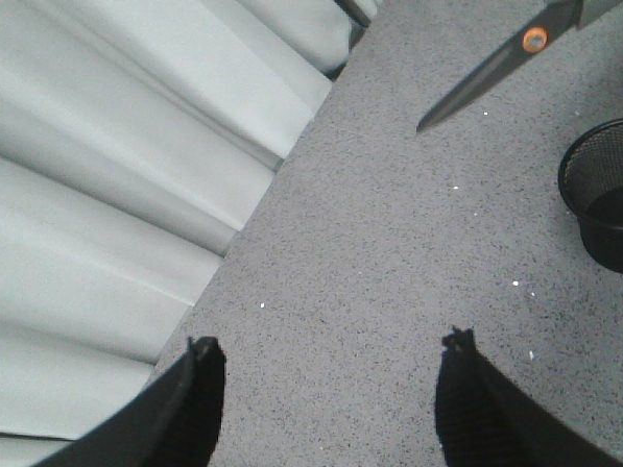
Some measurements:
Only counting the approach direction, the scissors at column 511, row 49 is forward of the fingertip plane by 0.157 meters.
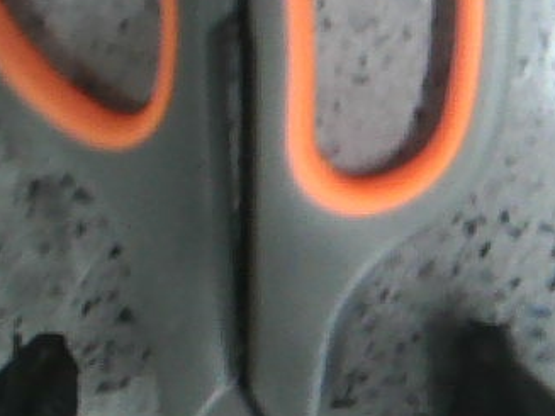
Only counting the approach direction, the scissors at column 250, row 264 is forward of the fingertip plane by 0.007 meters.
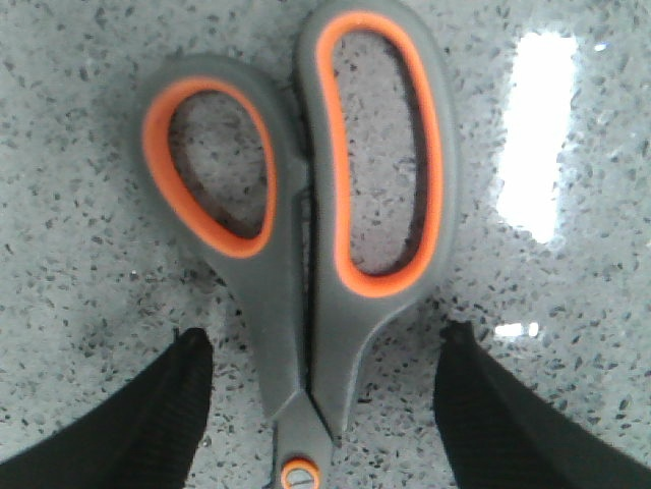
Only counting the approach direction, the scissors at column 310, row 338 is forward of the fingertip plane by 0.012 meters.
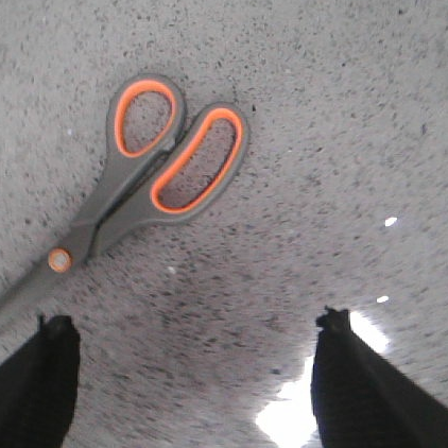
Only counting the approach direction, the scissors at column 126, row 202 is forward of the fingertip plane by 0.153 meters.
